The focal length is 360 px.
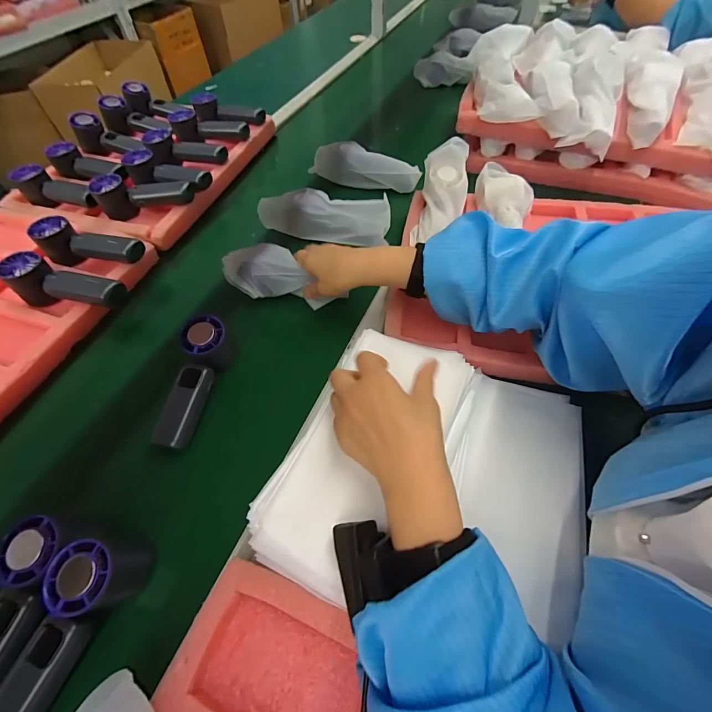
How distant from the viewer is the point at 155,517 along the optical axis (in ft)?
1.15

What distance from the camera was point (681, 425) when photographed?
0.768ft

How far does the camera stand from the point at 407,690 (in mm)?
203

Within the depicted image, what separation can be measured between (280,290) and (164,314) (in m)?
0.18

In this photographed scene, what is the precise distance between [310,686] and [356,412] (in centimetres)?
20.1

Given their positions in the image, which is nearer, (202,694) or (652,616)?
(652,616)

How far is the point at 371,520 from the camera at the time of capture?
29.3cm

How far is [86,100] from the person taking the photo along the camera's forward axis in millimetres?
1474

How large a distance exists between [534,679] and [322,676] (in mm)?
151

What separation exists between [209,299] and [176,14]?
2260 mm

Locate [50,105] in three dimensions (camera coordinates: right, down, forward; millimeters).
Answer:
(-1187, -974, 1408)

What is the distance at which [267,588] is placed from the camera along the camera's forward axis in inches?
11.34

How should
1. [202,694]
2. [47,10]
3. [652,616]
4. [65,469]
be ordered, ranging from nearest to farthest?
[652,616]
[202,694]
[65,469]
[47,10]

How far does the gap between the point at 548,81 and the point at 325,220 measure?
39.7cm

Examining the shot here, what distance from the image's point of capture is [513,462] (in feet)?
1.21

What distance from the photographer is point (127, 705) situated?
23.0cm

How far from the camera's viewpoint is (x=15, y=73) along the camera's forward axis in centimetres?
152.6

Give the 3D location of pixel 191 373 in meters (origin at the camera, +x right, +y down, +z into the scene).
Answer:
(-0.187, 0.020, 0.410)

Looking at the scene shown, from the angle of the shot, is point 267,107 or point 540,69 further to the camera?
point 267,107

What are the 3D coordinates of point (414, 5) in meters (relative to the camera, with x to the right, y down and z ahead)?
(0.199, -1.180, 1.220)

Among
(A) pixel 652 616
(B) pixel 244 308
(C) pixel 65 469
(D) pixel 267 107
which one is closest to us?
(A) pixel 652 616

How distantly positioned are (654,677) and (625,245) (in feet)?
0.89

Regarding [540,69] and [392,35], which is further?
[392,35]
